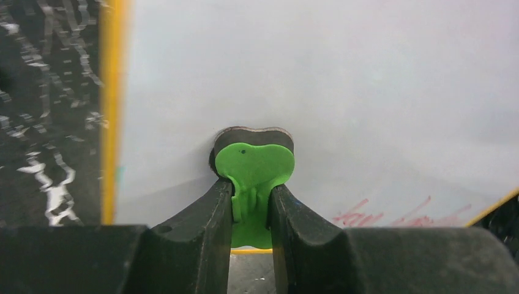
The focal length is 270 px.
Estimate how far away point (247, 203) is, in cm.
12.8
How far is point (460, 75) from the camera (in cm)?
13.6
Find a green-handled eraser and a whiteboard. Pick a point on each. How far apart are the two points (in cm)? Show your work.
Green-handled eraser: pixel (254, 162), depth ~ 11.9 cm
Whiteboard: pixel (382, 78), depth ~ 12.7 cm
Gap in the image plane ~ 7.4 cm
Depth gap = 12.7 - 11.9 = 0.8 cm
Total distance = sqrt(gap in the image plane**2 + depth gap**2) = sqrt(7.4**2 + 0.8**2) = 7.4 cm
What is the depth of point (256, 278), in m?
0.230
